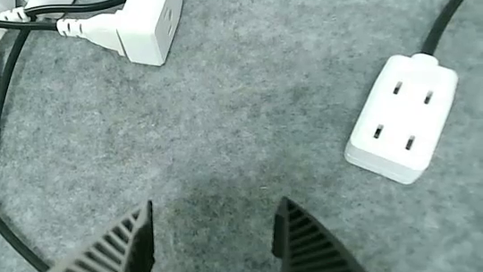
The real-world length of the white two-outlet socket block near <402, 117> comes to approximately 56mm.
Along the camera's viewing axis, the white two-outlet socket block near <402, 117> is 161mm out.
